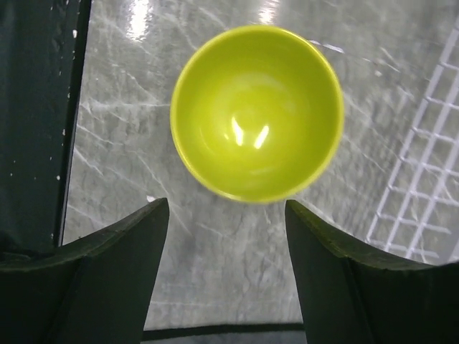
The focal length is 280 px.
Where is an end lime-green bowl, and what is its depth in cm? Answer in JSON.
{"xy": [257, 111], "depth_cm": 22.5}
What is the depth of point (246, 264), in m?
0.300
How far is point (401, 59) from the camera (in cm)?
26.4
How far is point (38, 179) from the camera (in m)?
0.246
